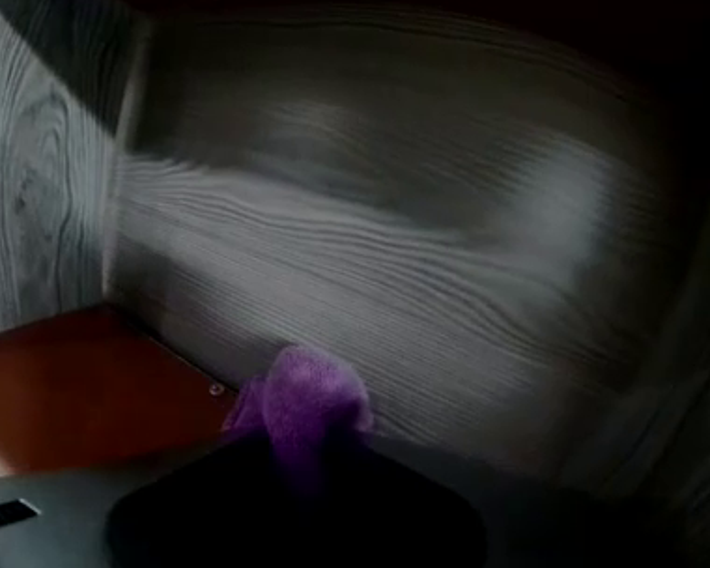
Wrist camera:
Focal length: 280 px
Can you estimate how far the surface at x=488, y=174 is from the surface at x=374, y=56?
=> 6.5 cm
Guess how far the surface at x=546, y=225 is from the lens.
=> 9.8 cm
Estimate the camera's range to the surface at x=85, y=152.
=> 11.0 cm
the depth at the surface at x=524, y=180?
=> 9.7 cm
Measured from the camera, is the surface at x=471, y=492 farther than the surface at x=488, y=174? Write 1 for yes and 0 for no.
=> 1
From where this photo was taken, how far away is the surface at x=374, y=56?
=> 10.0 cm
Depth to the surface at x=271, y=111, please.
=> 11.3 cm
